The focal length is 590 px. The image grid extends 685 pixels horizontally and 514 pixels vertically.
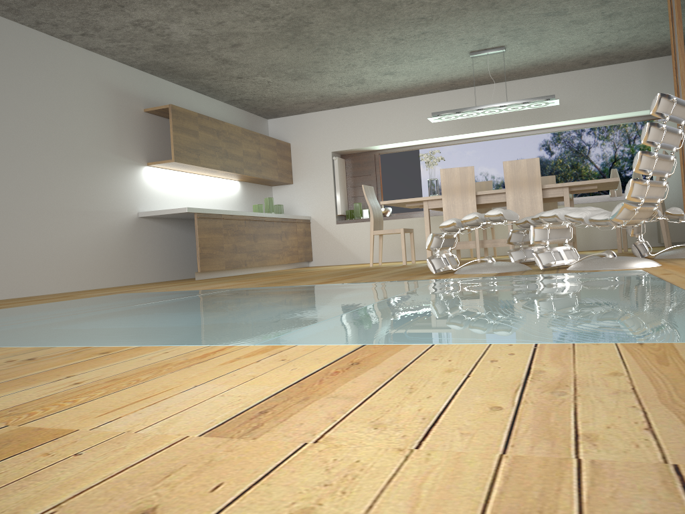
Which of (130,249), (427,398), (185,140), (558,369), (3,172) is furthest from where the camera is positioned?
(185,140)

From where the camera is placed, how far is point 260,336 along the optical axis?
1613 millimetres

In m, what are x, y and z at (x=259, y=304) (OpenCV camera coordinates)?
(-0.37, 0.30, 2.67)

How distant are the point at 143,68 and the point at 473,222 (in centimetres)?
456

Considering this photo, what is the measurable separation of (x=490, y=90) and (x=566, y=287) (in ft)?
21.3

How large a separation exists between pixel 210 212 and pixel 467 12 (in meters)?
3.49

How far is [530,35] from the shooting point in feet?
21.4

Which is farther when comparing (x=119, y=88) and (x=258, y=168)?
(x=258, y=168)

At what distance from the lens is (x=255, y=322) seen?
1.97 m

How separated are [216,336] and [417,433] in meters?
1.08

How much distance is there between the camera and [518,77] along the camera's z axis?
8201 millimetres

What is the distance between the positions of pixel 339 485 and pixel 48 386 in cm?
79

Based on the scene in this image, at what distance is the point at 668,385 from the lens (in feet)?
2.72

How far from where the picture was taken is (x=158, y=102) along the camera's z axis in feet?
23.3

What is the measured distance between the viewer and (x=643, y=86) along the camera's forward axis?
7765 mm

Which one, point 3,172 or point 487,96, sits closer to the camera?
point 3,172

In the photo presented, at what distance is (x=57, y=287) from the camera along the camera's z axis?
18.1 feet

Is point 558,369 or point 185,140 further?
point 185,140

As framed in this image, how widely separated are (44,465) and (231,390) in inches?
13.7

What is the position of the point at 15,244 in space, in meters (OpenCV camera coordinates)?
(-2.83, 0.05, 5.13)

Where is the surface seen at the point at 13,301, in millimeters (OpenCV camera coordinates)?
(-2511, 476, 4528)

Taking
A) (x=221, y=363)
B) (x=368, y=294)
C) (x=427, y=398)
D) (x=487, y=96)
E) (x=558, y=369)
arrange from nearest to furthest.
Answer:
(x=427, y=398), (x=558, y=369), (x=221, y=363), (x=368, y=294), (x=487, y=96)

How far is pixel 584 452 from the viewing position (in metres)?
0.59
